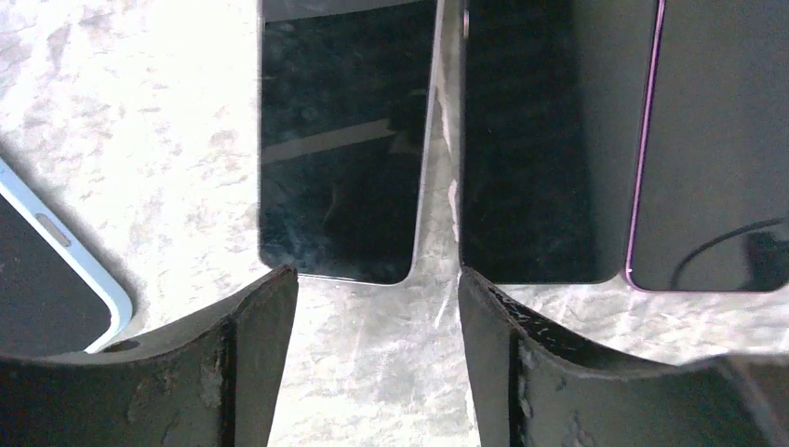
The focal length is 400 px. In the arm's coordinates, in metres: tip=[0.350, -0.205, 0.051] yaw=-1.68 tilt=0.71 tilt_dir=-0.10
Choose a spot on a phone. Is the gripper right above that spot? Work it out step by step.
Phone: at (64, 302)
Spot straight below the gripper: (380, 255)
Offset right in the image ≈ -0.147 m
Offset up in the image ≈ -0.025 m
Image right, in the arm's axes = (cos(yaw), sin(yaw)) = (cos(-1.68), sin(-1.68)) = (-0.109, -0.994)
Image up, in the arm's axes = (-sin(yaw), cos(yaw)) = (0.994, -0.109)
Move = offset right × image right + offset up × image up = -0.147 × (-0.109, -0.994) + (-0.025) × (0.994, -0.109) = (-0.009, 0.149) m
Target = tip + move = (0.350, -0.205) + (-0.009, 0.149) = (0.341, -0.056) m
Length of the move = √((-0.009)² + 0.149²) = 0.149 m
Lined up (within 0.02 m)? 0.149 ≥ 0.02, so no
